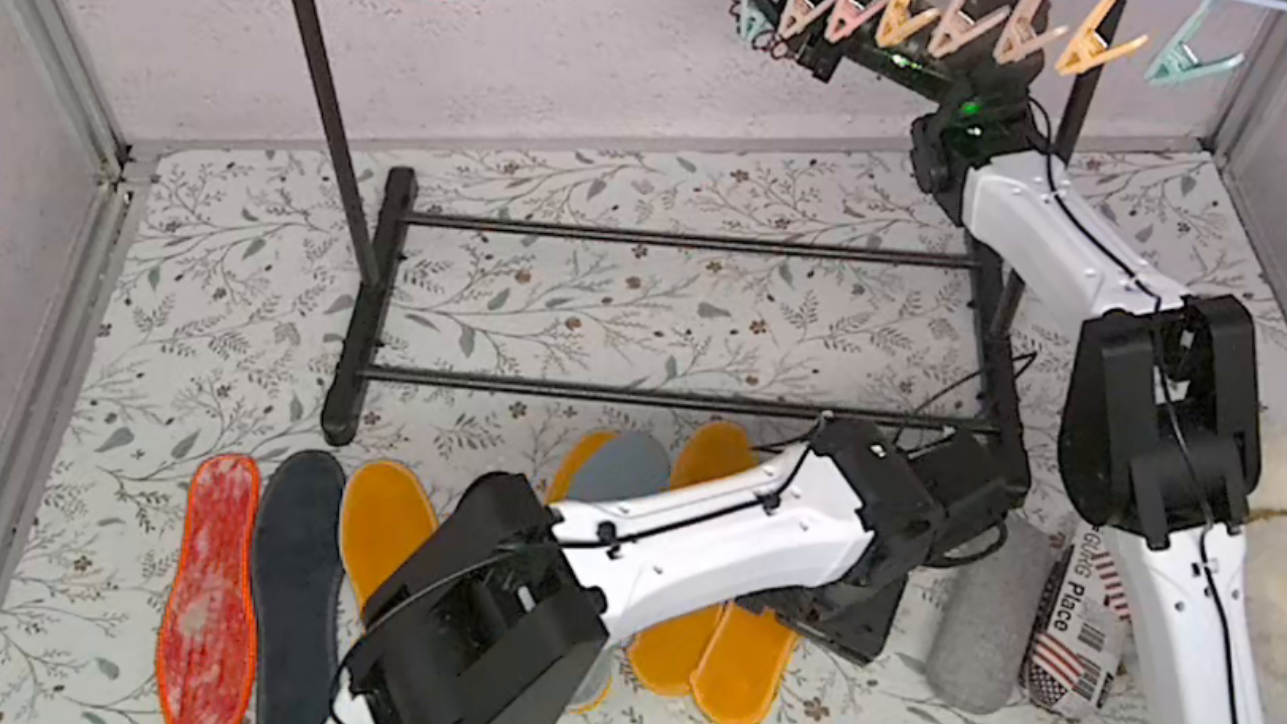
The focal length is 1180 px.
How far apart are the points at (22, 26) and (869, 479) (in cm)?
90.3
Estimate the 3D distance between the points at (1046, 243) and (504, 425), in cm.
49.3
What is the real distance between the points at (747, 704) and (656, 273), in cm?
41.4
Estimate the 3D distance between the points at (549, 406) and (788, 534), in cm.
46.2
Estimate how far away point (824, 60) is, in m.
0.85
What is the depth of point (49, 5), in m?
1.11
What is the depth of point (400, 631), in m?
0.55
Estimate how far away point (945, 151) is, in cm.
82.9
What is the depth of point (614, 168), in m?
1.22
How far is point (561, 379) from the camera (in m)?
1.06
